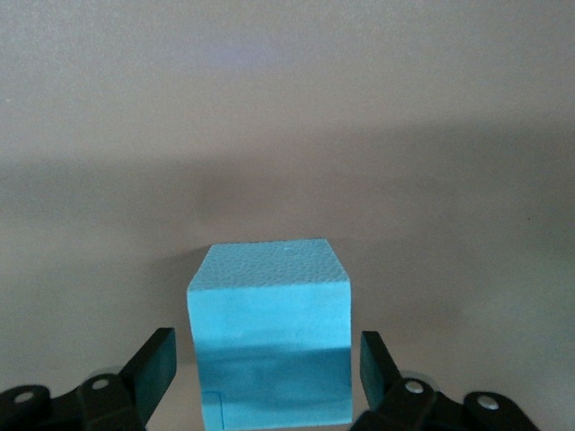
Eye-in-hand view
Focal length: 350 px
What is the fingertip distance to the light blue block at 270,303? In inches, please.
2.1in
